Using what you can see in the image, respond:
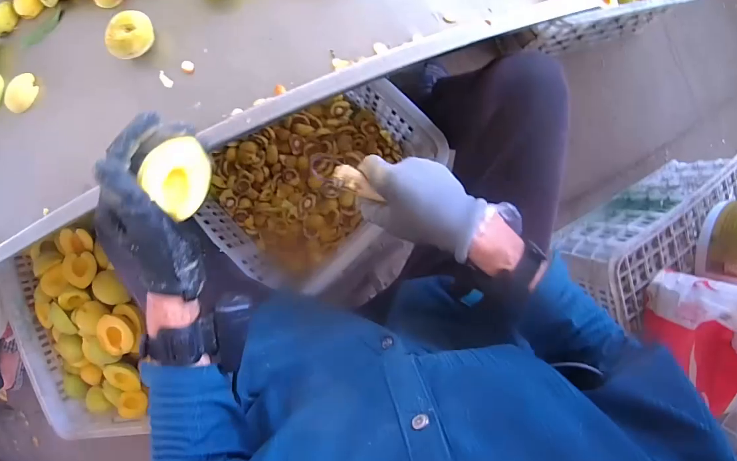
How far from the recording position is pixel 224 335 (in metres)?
0.334

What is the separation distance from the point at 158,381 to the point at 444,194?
30.0cm

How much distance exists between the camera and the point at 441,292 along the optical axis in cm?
43.5

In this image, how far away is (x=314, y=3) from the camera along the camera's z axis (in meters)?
0.437

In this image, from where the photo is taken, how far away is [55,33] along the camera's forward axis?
0.413 m

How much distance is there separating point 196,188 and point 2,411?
1250mm

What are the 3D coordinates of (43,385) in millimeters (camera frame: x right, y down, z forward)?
(-625, 322, 579)

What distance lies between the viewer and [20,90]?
0.400m

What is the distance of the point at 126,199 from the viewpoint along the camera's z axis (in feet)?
0.815

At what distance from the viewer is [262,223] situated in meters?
0.749

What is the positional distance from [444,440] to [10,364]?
3.880ft

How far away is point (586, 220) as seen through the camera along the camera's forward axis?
0.834 m

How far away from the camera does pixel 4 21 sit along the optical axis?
1.266 ft

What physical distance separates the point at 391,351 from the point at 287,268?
39.9 cm

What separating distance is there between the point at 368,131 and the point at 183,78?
0.373 m

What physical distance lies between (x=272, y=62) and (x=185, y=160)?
0.656 ft

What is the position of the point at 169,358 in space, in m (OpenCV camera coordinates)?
(-0.162, 0.109, 0.299)

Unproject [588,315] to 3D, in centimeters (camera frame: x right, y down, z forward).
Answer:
(19.8, 7.3, 32.0)
